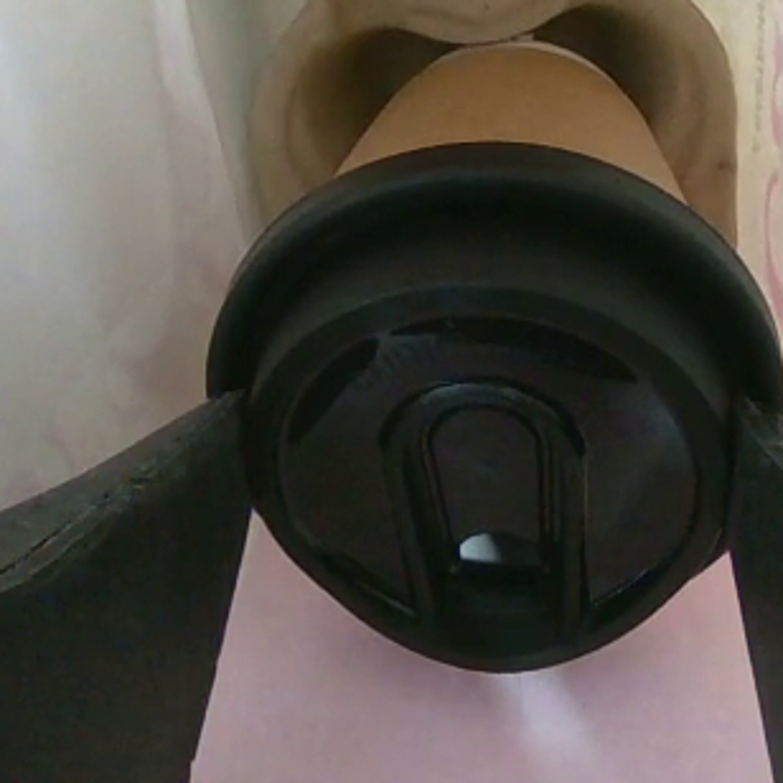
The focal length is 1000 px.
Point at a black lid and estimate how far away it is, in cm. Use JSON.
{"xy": [491, 349], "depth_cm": 12.7}
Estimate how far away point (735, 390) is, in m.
0.139
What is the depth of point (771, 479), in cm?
11.8
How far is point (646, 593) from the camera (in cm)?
14.9
